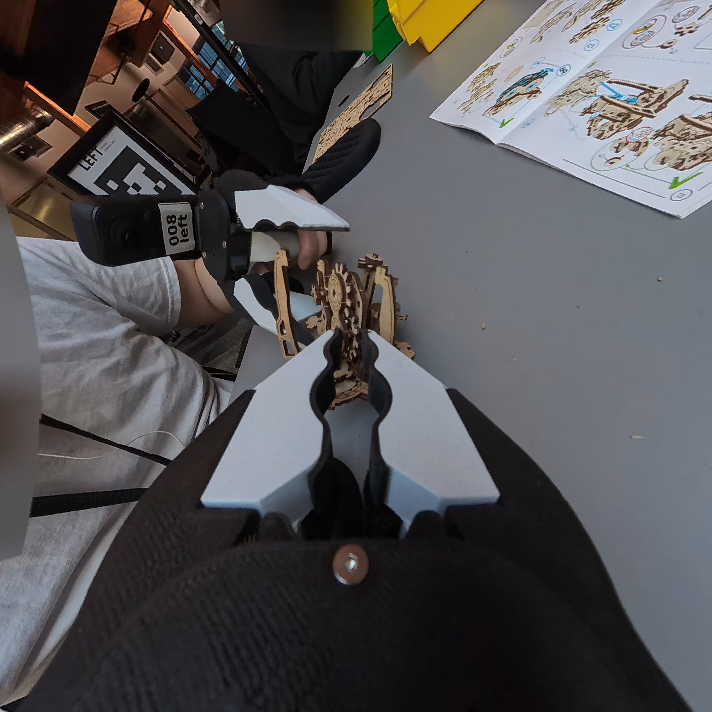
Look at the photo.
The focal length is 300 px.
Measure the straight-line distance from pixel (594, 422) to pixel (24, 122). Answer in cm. Looks like 713.5 cm.
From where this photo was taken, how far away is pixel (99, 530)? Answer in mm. The depth is 271 mm.
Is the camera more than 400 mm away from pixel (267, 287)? No
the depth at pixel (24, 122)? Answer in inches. Somewhere near 166.5 in.
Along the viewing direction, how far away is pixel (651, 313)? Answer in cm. Depth: 11.7 cm.
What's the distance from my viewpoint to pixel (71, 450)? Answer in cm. Maybe 27.4 cm.
